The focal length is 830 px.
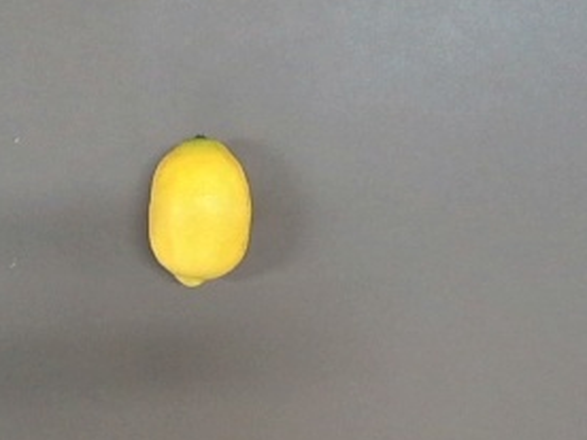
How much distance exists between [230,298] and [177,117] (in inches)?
4.84

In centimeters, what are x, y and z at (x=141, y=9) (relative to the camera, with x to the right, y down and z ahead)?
(-9.5, -13.1, 51.8)

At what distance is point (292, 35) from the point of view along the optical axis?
518mm

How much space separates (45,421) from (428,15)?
371mm

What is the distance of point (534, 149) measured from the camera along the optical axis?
52.6 cm

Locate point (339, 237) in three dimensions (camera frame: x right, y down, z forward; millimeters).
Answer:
(30, 11, 538)

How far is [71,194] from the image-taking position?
537 mm

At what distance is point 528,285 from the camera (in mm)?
540

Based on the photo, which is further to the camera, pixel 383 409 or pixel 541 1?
pixel 383 409

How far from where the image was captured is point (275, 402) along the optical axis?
556mm

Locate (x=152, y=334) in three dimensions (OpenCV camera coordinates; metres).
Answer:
(-0.095, 0.077, 0.550)

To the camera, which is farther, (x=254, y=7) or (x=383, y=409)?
(x=383, y=409)

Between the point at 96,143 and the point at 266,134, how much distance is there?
11.0cm

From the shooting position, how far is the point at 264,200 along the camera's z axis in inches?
21.06

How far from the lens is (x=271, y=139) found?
529 mm

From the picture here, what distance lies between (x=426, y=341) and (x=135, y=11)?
28.4 cm

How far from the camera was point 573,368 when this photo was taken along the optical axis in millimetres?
548

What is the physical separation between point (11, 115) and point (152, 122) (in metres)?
0.091

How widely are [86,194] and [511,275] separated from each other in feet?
0.928

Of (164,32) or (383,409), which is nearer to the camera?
(164,32)

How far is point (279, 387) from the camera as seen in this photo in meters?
0.554
